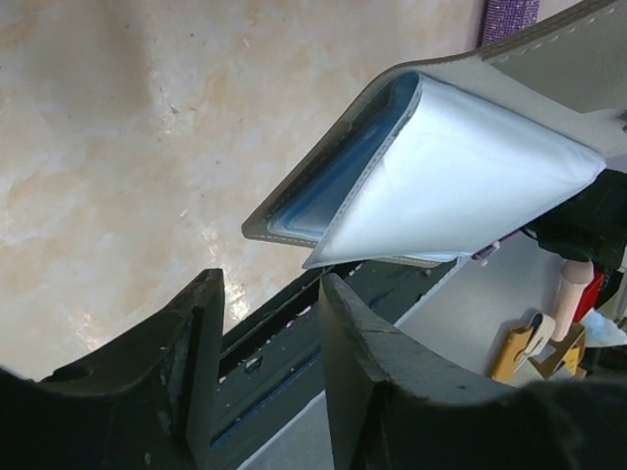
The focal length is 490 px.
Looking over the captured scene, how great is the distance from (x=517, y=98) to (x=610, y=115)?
0.03m

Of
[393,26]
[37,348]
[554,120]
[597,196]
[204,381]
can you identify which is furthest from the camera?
[597,196]

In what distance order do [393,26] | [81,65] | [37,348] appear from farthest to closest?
[393,26], [37,348], [81,65]

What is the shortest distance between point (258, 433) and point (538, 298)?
2.086ft

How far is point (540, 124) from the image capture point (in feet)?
0.46

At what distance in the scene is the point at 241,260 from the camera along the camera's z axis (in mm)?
346

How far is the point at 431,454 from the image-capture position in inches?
2.14

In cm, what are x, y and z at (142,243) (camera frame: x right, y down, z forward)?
(-10.2, 0.5, 28.1)

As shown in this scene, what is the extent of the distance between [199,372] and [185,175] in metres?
0.20

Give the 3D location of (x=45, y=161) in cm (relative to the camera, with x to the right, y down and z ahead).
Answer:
(-13.0, -3.6, 22.2)

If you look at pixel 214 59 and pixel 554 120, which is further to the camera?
pixel 214 59

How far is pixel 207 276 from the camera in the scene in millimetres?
138

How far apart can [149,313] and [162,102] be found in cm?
13.6

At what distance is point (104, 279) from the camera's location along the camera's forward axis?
0.896ft

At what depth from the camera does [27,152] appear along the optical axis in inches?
8.45

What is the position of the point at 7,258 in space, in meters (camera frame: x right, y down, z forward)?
(-0.153, 0.012, 0.229)

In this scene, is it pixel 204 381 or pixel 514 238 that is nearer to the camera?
pixel 204 381

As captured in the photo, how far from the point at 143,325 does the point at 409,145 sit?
7.6 cm

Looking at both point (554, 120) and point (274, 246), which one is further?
point (274, 246)

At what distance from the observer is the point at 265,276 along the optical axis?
0.37 meters

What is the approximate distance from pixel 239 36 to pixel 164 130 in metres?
0.07

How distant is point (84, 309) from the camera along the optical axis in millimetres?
272

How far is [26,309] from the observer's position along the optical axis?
0.25m
